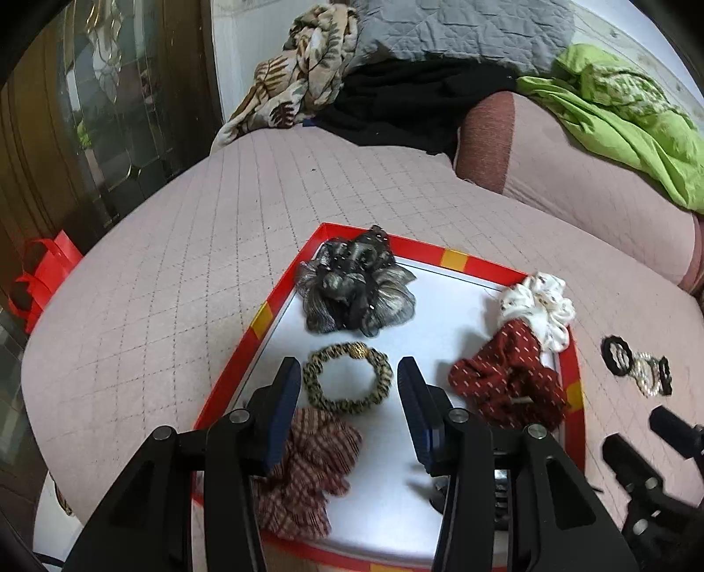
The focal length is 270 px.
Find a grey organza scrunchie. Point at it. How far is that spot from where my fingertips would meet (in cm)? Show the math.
Where the fingertips would meet: at (350, 364), depth ≈ 13.1 cm
Grey organza scrunchie: at (357, 294), depth ≈ 18.6 cm
Ahead = object depth - fingertip depth = 18.6 - 13.1 = 5.5 cm
Right of the fingertips ≈ 0.5 cm
Down from the fingertips ≈ -3.5 cm
Straight-line distance = √(ahead² + right² + down²) = √(5.5² + 0.5² + (-3.5)²) = 6.5 cm
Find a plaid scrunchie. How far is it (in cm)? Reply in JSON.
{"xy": [308, 467], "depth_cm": 12.3}
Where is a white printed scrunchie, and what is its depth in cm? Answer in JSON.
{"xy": [539, 308], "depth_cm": 17.8}
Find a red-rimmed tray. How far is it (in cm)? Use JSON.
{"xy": [264, 315], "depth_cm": 19.8}
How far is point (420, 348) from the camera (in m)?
0.207
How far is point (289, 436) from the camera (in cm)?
13.7
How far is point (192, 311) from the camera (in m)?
0.230
